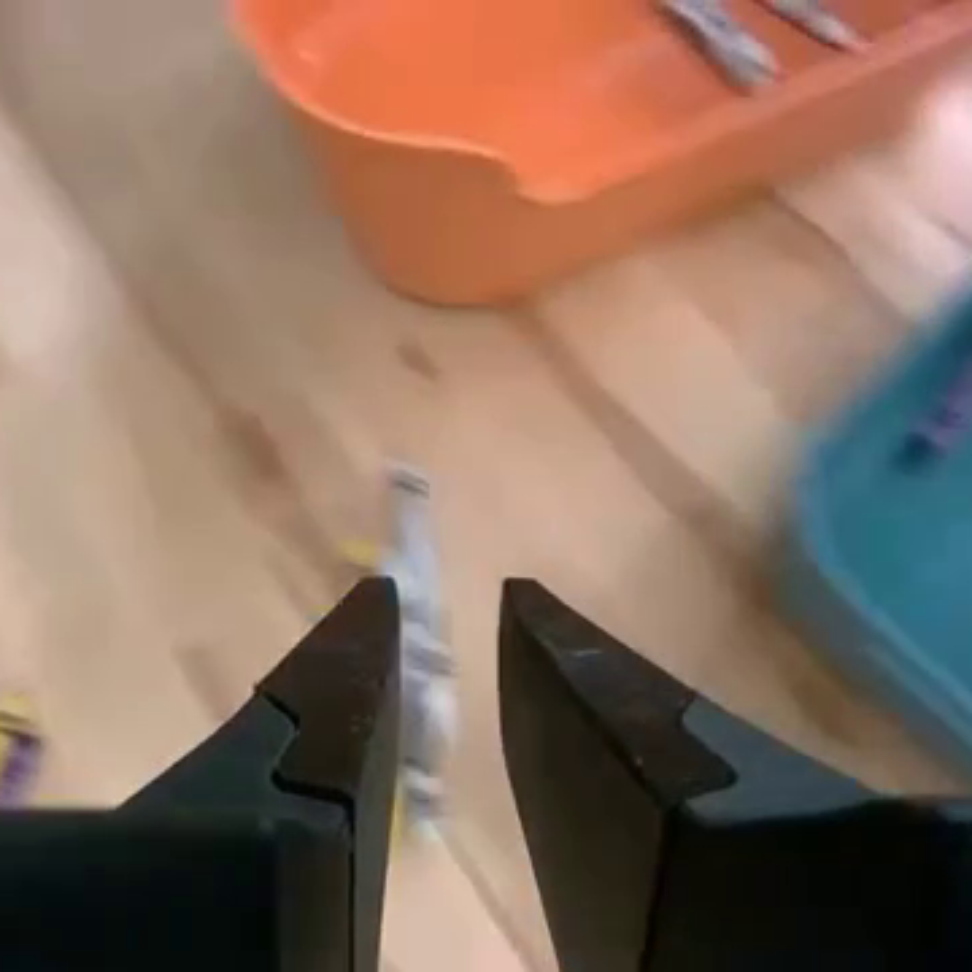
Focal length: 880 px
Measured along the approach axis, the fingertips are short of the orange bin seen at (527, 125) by 11 inches.
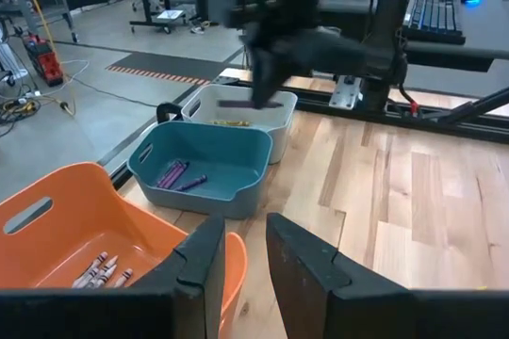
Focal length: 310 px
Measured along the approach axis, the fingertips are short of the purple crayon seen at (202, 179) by 15 inches.
